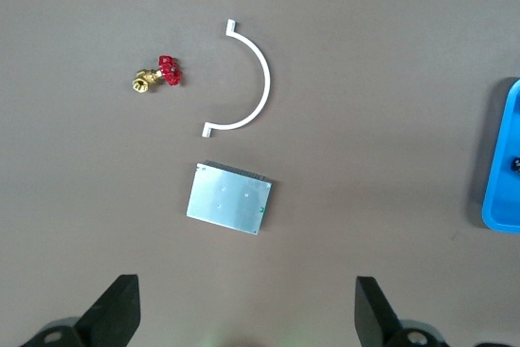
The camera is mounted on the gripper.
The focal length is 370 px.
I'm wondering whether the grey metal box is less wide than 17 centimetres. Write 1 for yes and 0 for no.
1
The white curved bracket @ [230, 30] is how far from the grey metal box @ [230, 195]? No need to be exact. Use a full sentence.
Measured point to point, the grey metal box @ [230, 195] and the white curved bracket @ [230, 30] are 27 centimetres apart.
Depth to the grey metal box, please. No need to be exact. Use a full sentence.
The grey metal box has a depth from the camera of 63 centimetres.
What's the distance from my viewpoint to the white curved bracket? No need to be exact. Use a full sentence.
The white curved bracket has a depth from the camera of 59 centimetres.
